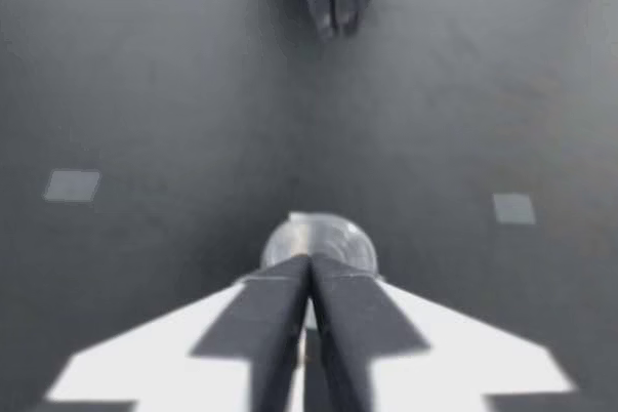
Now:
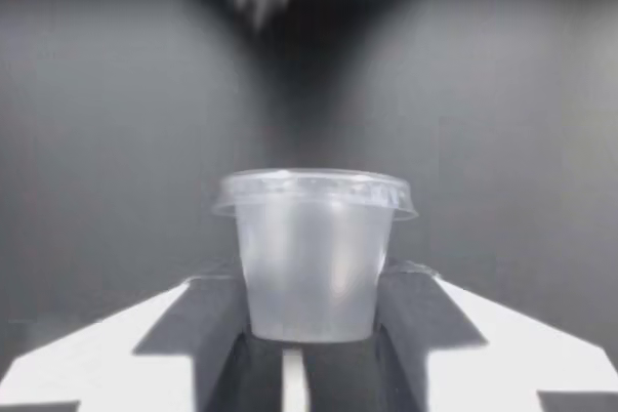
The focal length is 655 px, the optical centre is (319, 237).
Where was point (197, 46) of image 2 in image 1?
out of view
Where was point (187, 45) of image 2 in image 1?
out of view
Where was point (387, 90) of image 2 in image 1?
out of view
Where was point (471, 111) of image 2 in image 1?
out of view
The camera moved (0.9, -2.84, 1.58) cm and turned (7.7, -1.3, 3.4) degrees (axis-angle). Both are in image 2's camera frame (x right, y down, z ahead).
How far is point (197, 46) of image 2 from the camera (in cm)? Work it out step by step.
Match in image 1: out of view, so can't triangulate
Depth: about 32.1 cm
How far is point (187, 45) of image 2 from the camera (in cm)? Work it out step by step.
Match in image 1: out of view, so can't triangulate
Depth: about 32.1 cm
